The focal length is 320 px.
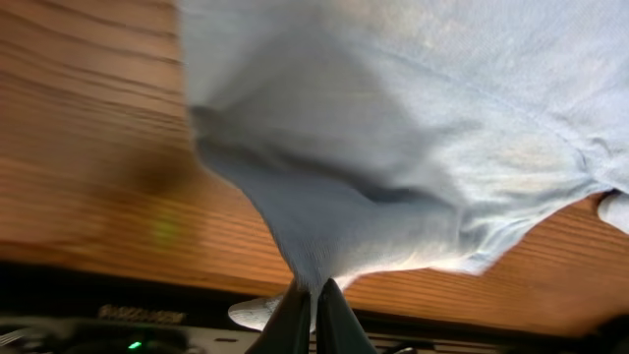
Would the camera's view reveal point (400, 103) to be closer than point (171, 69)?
No

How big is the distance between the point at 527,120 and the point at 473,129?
0.026 metres

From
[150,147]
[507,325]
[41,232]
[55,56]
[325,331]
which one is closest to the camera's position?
[325,331]

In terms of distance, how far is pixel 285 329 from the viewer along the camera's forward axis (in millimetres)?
62

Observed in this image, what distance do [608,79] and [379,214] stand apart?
11.4cm

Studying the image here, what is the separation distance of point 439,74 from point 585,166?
0.114m

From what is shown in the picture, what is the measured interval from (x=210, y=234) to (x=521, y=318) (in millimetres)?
356

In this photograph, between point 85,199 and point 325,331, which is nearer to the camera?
point 325,331

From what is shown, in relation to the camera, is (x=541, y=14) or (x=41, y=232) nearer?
(x=541, y=14)

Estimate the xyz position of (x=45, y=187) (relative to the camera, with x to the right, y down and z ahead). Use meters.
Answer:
(-0.118, 0.004, 0.138)

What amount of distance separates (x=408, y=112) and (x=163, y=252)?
0.153m

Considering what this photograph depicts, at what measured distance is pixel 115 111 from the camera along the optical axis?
117 mm

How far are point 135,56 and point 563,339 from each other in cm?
57.9

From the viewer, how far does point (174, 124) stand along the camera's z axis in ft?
0.407

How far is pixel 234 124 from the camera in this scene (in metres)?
0.129

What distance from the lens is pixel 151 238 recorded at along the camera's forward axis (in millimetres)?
173

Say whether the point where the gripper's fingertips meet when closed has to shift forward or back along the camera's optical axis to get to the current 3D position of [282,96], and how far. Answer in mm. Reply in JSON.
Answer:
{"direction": "forward", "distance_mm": 28}

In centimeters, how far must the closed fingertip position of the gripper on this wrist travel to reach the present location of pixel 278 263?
11.5

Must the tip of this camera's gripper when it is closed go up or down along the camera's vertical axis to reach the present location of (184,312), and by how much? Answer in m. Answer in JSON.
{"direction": "down", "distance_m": 0.049}

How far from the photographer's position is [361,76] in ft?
0.399

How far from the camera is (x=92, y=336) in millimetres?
171

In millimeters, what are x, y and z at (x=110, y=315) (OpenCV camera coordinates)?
(-114, 76, 175)

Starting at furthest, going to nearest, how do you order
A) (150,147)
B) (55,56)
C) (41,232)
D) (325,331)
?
(41,232)
(150,147)
(55,56)
(325,331)

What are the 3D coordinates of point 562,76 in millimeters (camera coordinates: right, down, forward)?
(102, -42, 131)

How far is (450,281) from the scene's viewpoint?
25.8cm

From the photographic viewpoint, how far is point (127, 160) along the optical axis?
0.440ft

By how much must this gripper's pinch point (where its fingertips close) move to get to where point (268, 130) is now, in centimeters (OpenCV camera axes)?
(-1.9, -5.3, 3.8)
